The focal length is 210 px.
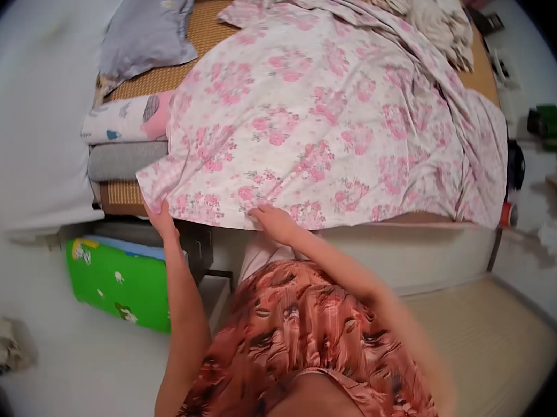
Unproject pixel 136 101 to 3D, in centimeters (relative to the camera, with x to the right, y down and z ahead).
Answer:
(-45.9, -35.8, 52.4)

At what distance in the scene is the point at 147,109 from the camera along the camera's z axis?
52.1cm

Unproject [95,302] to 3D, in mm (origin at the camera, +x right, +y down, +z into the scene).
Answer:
(-726, 379, 557)

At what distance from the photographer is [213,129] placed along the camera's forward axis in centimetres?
53.5

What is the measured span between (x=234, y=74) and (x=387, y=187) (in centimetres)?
62.9

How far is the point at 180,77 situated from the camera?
2.013ft

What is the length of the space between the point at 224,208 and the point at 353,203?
0.428 meters

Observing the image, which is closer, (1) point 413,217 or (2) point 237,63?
(2) point 237,63

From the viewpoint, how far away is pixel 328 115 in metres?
0.582

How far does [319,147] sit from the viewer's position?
62.9 centimetres

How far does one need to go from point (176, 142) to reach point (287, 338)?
0.483 metres

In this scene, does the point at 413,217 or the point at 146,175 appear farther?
the point at 413,217

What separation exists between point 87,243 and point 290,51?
0.987m

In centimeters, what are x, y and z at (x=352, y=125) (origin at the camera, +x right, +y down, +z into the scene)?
(24.9, -27.8, 64.9)

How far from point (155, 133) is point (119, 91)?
371 mm

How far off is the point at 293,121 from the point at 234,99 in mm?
181

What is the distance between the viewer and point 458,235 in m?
1.229

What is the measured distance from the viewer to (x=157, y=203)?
489 millimetres

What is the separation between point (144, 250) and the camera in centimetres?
62.2

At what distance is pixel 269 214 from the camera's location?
481mm

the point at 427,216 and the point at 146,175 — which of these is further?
the point at 427,216
